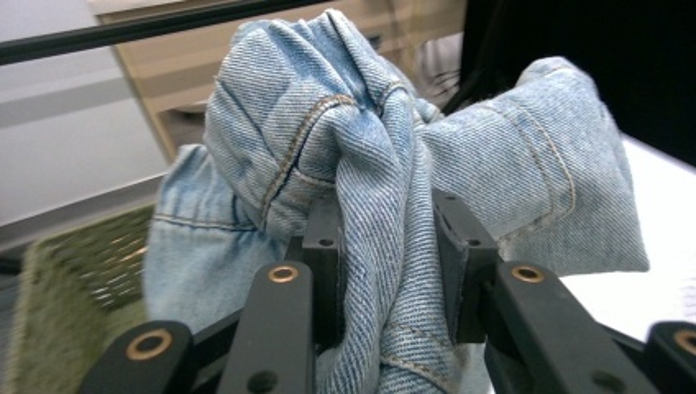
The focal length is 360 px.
Input: depth check: point [345, 306] vs point [161, 77], which is farther
Reply in plain English.
Output: Point [161, 77], by depth.
Input: Which one is closer to the lens, point [311, 92] or point [542, 109], in this image? Reply in plain English.
Output: That would be point [311, 92].
Input: How far is point [542, 109] located from point [311, 92]? Reply in plain English.
Output: Looks like 3.1 in.
Input: I need to know: is point [350, 276] nearer the camera than point [485, 178] is?
Output: yes
Input: Where along the depth axis is point [297, 256], counting from the camera? Reply in plain English.
Output: About 3.3 in.
